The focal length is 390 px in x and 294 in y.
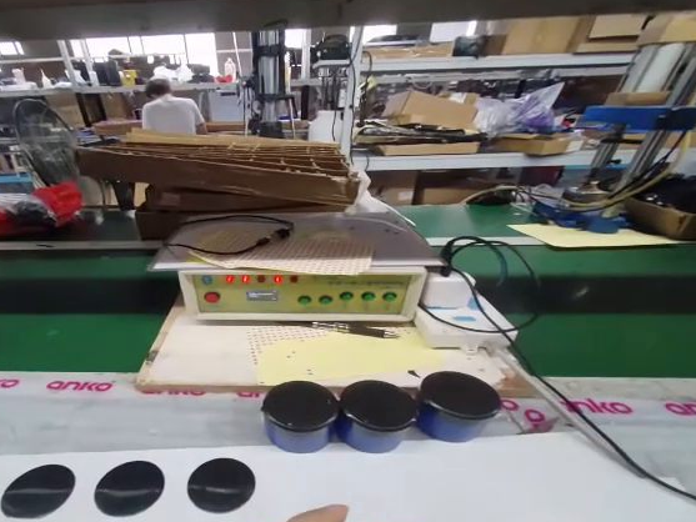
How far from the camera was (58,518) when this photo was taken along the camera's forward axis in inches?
8.09

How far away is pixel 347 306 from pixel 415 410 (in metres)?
0.169

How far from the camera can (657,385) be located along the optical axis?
43.9cm

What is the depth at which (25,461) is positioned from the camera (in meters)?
0.238

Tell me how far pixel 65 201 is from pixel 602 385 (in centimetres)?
103.3

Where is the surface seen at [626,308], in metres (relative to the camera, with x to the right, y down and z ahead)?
(0.651, 0.164, 1.108)

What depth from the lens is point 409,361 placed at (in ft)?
1.320

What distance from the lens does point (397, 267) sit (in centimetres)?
41.5

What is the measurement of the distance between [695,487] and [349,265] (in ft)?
1.117

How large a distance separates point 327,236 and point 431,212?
2122 mm

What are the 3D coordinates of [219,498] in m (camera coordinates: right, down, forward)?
(-0.089, 0.225, 0.241)

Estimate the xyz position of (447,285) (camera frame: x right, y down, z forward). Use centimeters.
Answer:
(10.1, 3.7, 45.1)

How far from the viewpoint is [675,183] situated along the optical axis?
997mm

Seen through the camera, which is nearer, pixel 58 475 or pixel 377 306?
pixel 58 475

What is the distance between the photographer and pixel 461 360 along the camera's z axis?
1.352 feet

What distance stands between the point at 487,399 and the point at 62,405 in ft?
1.208

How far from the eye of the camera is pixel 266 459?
0.910ft

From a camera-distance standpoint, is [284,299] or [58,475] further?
[284,299]

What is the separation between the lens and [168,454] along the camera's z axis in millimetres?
267

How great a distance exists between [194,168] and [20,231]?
1.503ft

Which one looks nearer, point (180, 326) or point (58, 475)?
point (58, 475)
